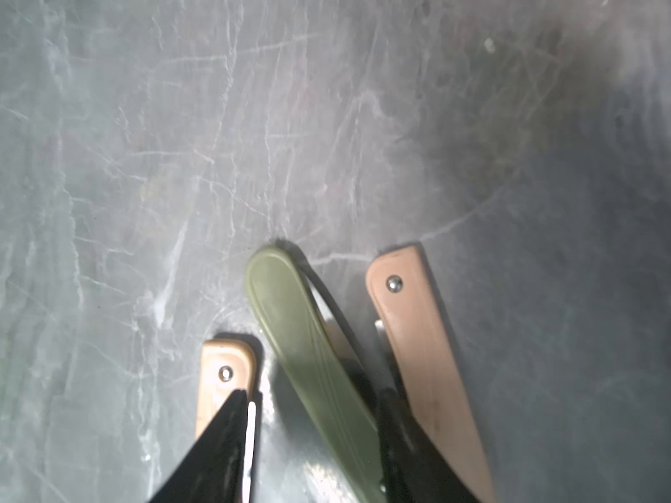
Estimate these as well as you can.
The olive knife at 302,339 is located 2.0 centimeters from the end effector's fingertips.
